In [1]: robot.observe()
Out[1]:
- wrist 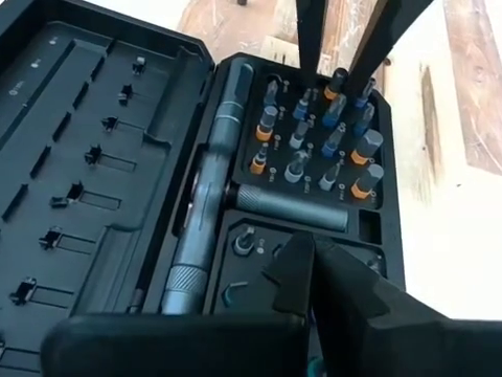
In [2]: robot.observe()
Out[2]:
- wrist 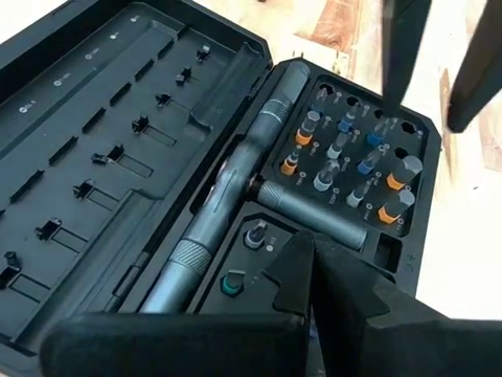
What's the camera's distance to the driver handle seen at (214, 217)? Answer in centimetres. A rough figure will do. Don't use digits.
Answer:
twelve centimetres
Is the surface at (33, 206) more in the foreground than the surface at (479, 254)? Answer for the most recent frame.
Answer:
yes
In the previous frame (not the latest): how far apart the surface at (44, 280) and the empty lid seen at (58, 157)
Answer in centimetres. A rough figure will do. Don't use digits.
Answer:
five centimetres
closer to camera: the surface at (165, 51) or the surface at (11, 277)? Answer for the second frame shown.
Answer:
the surface at (11, 277)
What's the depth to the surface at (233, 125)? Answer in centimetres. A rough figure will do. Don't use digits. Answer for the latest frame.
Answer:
fifteen centimetres
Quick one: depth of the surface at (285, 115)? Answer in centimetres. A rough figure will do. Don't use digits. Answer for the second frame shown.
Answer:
fifteen centimetres
